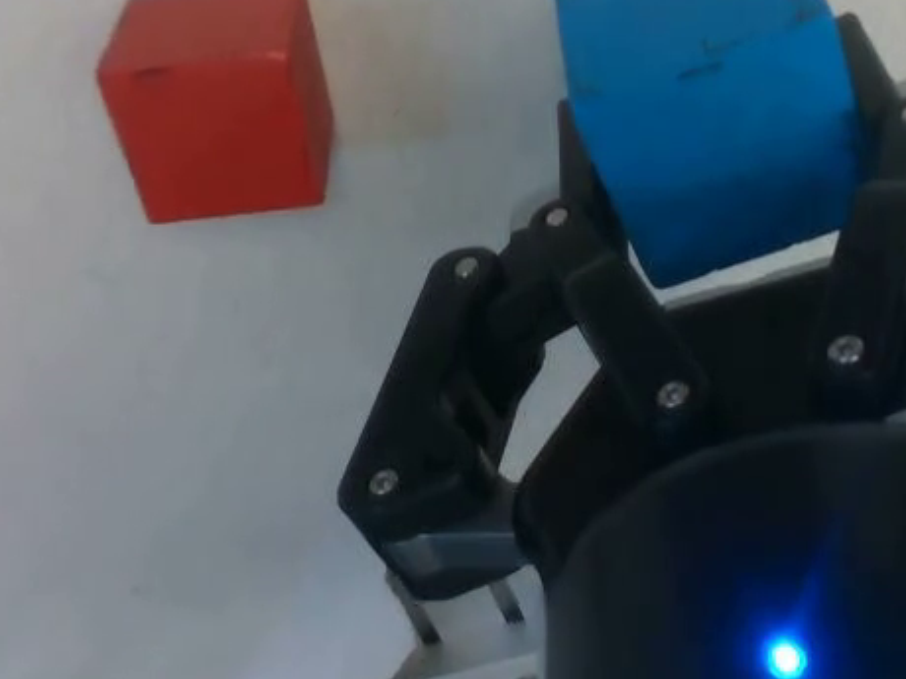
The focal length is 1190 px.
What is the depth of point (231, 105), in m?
0.317
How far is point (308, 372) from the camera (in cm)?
44.0
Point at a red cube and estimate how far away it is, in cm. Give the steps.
Position in the image: (219, 97)
Edge pixels: (108, 112), (327, 88)
Size in the image = √((327 − 108)² + (112 − 88)²) = 220 px
True size ≈ 6.4 cm
Distance from the camera = focal length × true size / size in the image = 1190 × 6.4 / 220 = 34.6 cm
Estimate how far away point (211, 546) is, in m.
0.493
